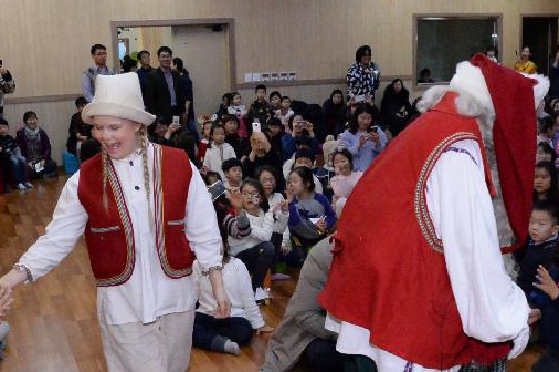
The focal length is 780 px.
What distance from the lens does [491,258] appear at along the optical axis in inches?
80.9

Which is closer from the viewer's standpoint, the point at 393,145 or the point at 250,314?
the point at 393,145

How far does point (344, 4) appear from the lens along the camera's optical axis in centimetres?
1206

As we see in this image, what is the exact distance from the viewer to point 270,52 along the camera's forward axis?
458 inches

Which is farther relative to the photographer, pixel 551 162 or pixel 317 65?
pixel 317 65

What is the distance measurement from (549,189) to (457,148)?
3114 mm

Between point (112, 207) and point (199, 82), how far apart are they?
9207mm

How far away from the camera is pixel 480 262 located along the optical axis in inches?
80.4

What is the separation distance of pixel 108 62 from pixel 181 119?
1.60 m

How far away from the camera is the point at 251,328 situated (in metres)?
4.24

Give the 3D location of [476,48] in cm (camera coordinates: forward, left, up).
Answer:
(1337, -332, 232)

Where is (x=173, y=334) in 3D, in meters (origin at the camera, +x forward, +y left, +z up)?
(2.62, 0.35, -0.50)

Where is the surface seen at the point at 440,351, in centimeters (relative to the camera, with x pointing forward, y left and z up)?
(218, -45, -46)

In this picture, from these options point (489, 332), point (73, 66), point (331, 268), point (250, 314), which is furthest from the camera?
point (73, 66)

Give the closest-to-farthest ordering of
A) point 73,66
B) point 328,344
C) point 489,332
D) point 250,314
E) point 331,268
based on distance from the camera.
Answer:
1. point 489,332
2. point 331,268
3. point 328,344
4. point 250,314
5. point 73,66

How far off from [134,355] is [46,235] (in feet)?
1.60

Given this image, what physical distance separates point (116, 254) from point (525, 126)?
1.30 m

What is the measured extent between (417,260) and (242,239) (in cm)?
279

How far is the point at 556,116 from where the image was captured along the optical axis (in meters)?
8.68

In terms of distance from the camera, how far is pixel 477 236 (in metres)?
2.06

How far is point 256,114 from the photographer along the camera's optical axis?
1007 centimetres

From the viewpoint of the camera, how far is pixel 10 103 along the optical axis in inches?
403

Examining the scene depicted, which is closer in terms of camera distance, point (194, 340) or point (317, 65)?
point (194, 340)
